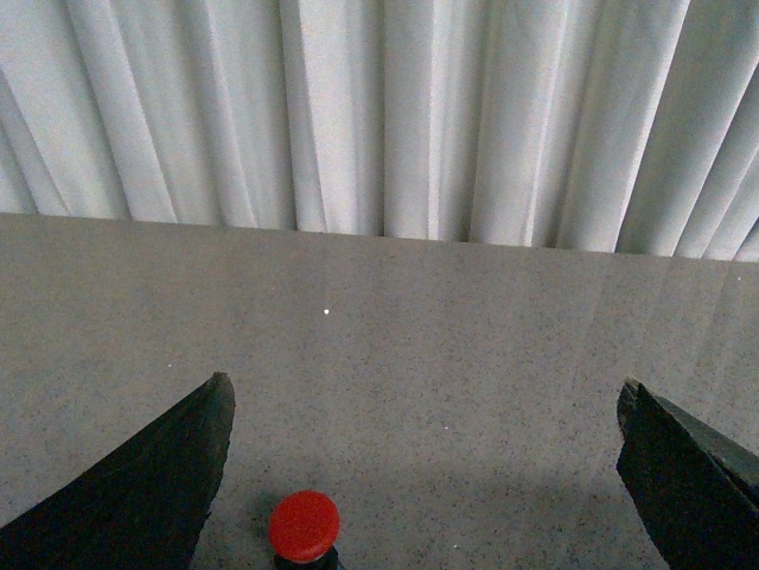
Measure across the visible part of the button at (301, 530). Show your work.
Physical size ≈ 3.7 cm
Edges: (268, 530), (339, 530)
Apparent size = 339 - 268 = 71 px
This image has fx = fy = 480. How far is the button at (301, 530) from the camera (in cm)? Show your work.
Depth = focal length × physical size / apparent size = 480 × 3.7 / 71 = 25.0 cm
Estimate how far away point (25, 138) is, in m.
0.70
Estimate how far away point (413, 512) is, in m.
0.33
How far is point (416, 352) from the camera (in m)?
0.49
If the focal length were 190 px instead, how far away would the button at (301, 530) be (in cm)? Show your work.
Depth = focal length × physical size / apparent size = 190 × 3.7 / 71 = 9.9 cm
